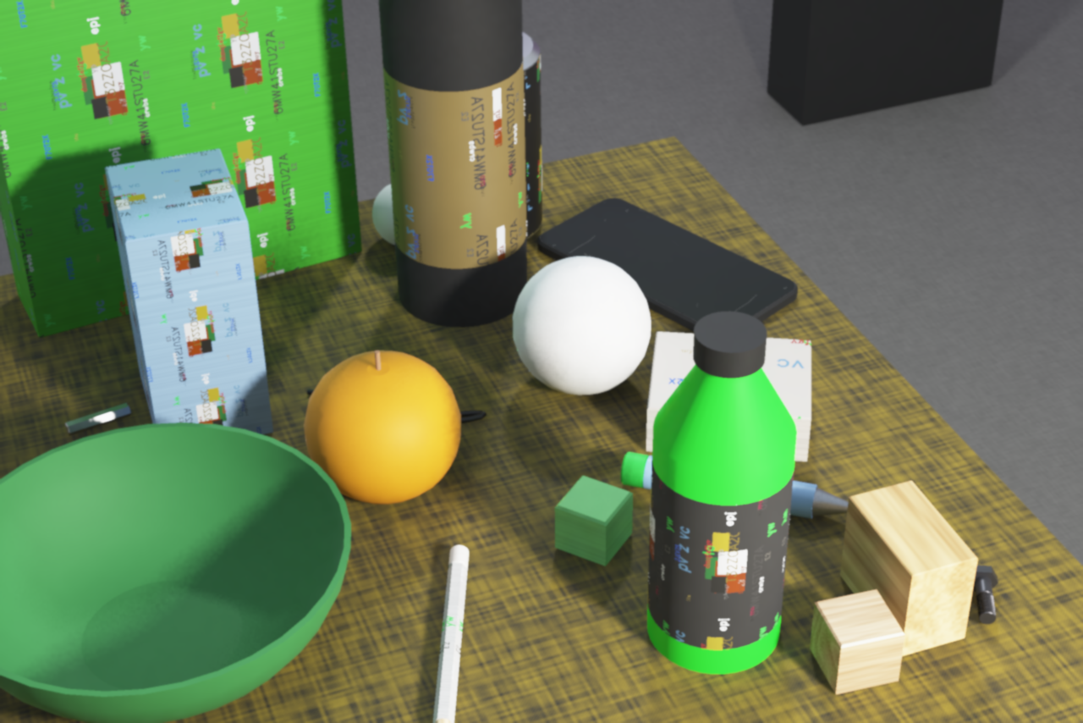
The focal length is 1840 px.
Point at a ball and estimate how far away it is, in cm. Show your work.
Pixel: (581, 325)
Opposite edges: (581, 256), (581, 394)
Size in the image = 394 - 256 = 138 px
Real size ≈ 7.2 cm
Distance from the camera = focal length × real size / size in the image = 1840 × 7.2 / 138 = 96.0 cm
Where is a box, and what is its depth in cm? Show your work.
Pixel: (191, 290)
Opposite edges: (129, 310), (255, 289)
Size in the image = √((255 - 129)² + (310 - 289)²) = 128 px
Real size ≈ 6.3 cm
Distance from the camera = focal length × real size / size in the image = 1840 × 6.3 / 128 = 90.6 cm
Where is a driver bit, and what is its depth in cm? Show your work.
Pixel: (97, 419)
Opposite edges: (66, 429), (129, 409)
Size in the image = √((129 - 66)² + (429 - 409)²) = 66 px
Real size ≈ 3.5 cm
Distance from the camera = focal length × real size / size in the image = 1840 × 3.5 / 66 = 97.6 cm
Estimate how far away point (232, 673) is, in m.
0.757
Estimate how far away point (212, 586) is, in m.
0.875
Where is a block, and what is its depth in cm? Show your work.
Pixel: (856, 642)
Opposite edges: (847, 596), (866, 686)
Size in the image = √((866 - 847)² + (686 - 596)²) = 92 px
Real size ≈ 4.0 cm
Distance from the camera = focal length × real size / size in the image = 1840 × 4.0 / 92 = 80.0 cm
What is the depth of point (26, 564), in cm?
86.1
